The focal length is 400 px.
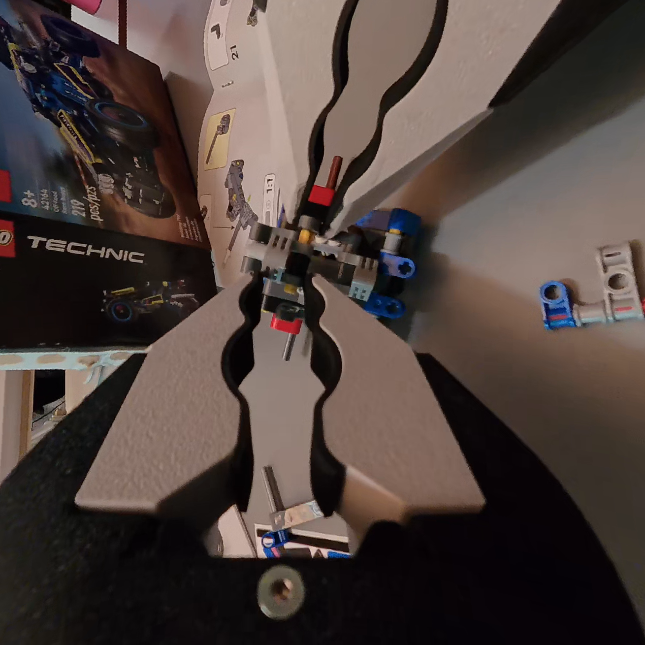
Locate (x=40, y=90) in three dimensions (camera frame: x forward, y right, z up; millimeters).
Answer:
(221, -170, 140)

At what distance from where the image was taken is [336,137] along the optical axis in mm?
204

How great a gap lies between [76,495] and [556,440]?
0.141 m

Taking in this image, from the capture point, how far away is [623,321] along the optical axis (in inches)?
5.11

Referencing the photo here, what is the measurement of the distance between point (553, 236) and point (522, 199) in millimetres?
18

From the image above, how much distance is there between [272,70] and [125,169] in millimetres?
179

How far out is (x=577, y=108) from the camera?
5.47 inches

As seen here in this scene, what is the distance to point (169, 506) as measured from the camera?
6.2 cm

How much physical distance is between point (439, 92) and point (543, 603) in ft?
0.346

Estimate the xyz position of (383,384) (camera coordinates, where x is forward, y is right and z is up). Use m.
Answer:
(0.089, 0.013, -0.014)

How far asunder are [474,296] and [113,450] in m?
0.134

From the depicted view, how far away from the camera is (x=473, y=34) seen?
94 millimetres

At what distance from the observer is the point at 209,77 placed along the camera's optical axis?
0.921 ft

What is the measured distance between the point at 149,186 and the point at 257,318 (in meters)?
0.180

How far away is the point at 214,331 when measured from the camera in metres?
0.102

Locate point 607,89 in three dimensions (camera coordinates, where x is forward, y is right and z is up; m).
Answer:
(0.134, 0.089, 0.074)

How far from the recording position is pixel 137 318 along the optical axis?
208 mm

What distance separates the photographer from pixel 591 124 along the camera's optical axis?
0.448ft
